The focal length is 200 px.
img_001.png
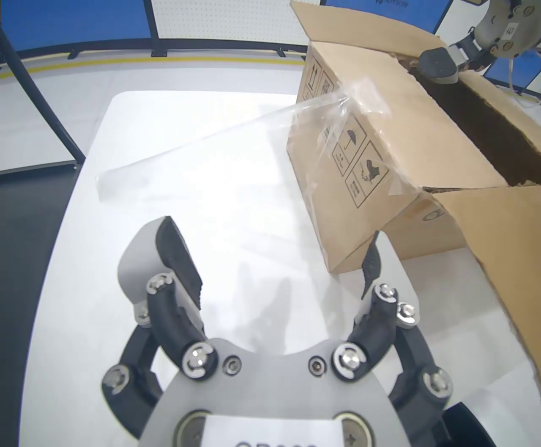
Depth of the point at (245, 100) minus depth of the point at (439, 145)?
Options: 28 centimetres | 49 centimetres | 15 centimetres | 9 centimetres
28 centimetres

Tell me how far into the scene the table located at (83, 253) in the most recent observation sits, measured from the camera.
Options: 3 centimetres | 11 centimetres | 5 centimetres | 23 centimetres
23 centimetres

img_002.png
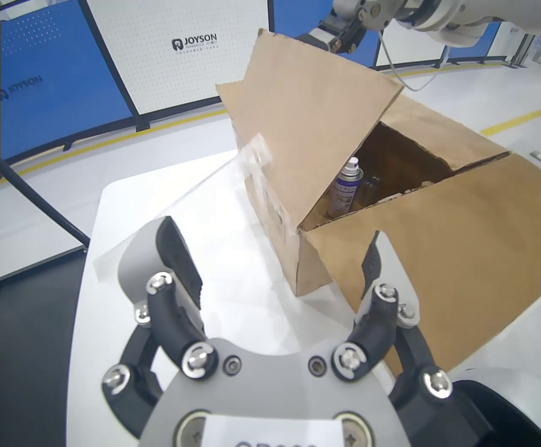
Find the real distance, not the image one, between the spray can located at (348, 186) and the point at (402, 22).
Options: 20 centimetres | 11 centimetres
20 centimetres

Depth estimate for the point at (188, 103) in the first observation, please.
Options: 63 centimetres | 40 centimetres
40 centimetres

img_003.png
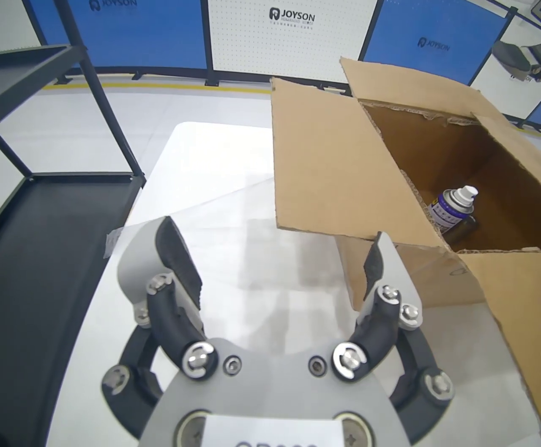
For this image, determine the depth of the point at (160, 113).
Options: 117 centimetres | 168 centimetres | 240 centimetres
168 centimetres

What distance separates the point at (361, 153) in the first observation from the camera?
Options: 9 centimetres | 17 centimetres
17 centimetres

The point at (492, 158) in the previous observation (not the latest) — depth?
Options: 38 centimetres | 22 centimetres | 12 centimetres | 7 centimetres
22 centimetres

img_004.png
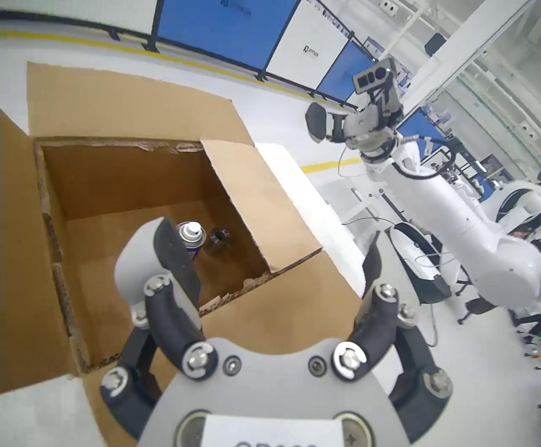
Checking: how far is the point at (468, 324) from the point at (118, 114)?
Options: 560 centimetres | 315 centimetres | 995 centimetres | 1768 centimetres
315 centimetres

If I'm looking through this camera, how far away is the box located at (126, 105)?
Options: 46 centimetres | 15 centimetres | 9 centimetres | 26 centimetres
26 centimetres

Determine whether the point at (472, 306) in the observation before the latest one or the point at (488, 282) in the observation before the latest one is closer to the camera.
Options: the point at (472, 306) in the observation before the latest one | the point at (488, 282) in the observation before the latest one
the point at (488, 282) in the observation before the latest one

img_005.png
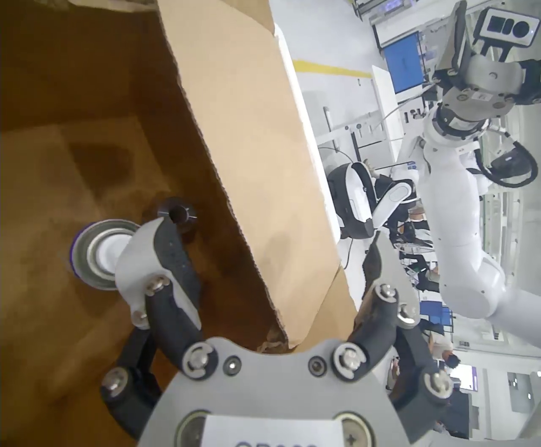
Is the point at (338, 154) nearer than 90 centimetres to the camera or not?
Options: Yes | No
No

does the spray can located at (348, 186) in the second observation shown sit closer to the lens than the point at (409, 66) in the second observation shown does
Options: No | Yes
Yes

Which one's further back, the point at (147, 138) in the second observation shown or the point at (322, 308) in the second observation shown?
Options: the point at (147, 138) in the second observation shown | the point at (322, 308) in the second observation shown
the point at (147, 138) in the second observation shown

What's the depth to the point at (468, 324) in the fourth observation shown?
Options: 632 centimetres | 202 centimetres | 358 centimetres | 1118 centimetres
202 centimetres

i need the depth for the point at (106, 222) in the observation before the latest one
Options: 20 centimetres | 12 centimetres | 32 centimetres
32 centimetres

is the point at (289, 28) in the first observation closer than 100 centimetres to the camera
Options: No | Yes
No

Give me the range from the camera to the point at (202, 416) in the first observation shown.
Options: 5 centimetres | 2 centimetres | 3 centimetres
5 centimetres

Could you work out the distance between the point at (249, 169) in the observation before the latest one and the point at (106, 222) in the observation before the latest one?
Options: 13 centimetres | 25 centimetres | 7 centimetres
25 centimetres

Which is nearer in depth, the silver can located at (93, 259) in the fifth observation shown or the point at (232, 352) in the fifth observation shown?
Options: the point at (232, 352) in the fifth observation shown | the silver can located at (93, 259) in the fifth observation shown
the point at (232, 352) in the fifth observation shown

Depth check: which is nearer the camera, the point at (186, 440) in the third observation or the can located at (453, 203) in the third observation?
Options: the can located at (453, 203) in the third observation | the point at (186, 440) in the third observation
the point at (186, 440) in the third observation

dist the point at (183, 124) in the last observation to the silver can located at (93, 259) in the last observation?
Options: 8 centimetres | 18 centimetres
18 centimetres

